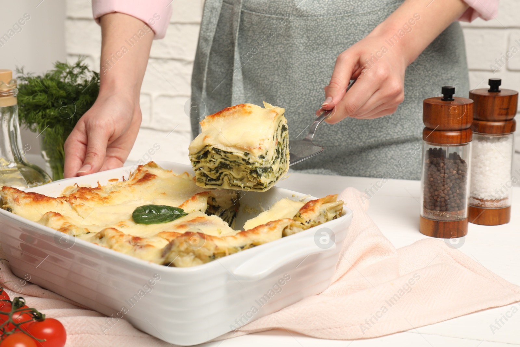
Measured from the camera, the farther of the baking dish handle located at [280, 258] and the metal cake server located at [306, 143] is the metal cake server.
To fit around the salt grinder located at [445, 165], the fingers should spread 4.8 cm.
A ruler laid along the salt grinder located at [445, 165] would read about 15.5 cm.
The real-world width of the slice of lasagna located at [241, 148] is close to 9.4 cm.
